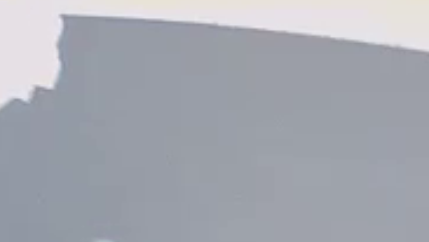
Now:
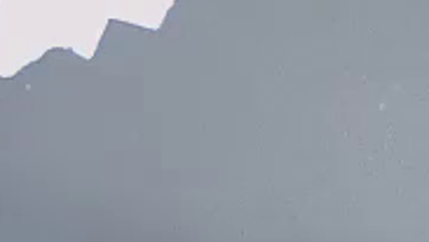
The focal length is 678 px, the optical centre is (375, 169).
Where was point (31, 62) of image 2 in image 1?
[4, 106]
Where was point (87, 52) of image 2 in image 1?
[27, 101]
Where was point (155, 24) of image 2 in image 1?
[53, 89]
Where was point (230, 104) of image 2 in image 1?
[78, 118]
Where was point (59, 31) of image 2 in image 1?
[16, 93]
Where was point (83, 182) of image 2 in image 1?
[24, 153]
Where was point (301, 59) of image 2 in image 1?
[102, 99]
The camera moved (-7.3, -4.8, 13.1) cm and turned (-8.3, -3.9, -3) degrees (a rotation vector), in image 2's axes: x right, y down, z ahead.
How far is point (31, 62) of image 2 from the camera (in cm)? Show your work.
In image 1: (4, 106)
Lens distortion: too large to triangulate
Estimated depth ≈ 10.3 cm
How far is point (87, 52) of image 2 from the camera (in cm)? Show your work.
In image 1: (27, 101)
Lens distortion: too large to triangulate
Estimated depth ≈ 10.2 cm
